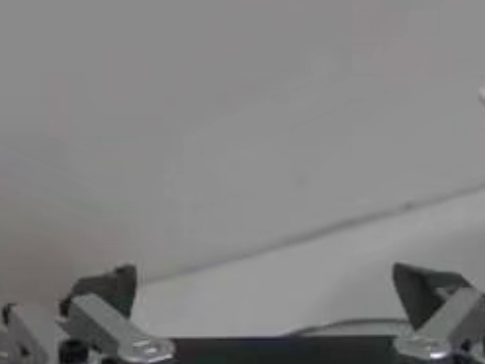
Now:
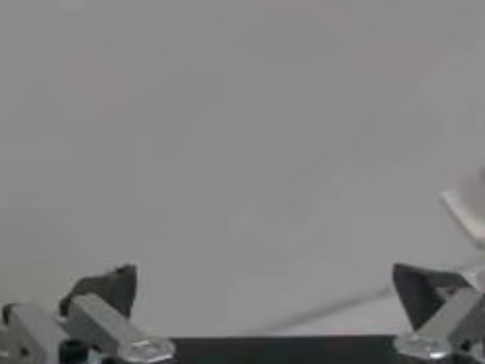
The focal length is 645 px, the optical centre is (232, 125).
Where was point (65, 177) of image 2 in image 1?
[103, 86]
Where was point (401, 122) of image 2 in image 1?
[435, 38]
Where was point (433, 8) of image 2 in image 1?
out of view
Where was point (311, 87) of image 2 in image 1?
[347, 1]
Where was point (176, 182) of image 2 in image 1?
[211, 94]
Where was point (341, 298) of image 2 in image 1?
[367, 209]
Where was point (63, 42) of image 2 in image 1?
out of view
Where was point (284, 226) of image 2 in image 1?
[315, 138]
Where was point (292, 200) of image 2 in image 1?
[323, 113]
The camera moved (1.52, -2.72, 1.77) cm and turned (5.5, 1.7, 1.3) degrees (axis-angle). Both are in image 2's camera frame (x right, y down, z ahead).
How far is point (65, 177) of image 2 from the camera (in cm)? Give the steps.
Match in image 1: (103, 86)
Lens distortion: small
With the camera's turn undone = (103, 86) rotated by (-5.5, -1.7, -1.3) degrees = (83, 151)
Parallax in y = 151 − 177 = -26 px
Pixels from centre = 151 − 125 = 26 px
Depth = (focal length × move down − pixels from centre × move ahead) / parallax = (645 × (-2.72) − 26 × 1.77) / (-26) = (-1754.4 − 46.02) / (-26) = -1800.42 / (-26) = 69.2 cm
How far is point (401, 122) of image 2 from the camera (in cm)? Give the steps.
Match in image 1: (435, 38)
Lens distortion: small
With the camera's turn undone = (435, 38) rotated by (-5.5, -1.7, -1.3) degrees = (411, 97)
Parallax in y = 97 − 122 = -25 px
Pixels from centre = 97 − 125 = -28 px
Depth = (focal length × move down − pixels from centre × move ahead) / parallax = (645 × (-2.72) − (-28) × 1.77) / (-25) = (-1754.4 − (-49.56)) / (-25) = -1704.84 / (-25) = 68.2 cm
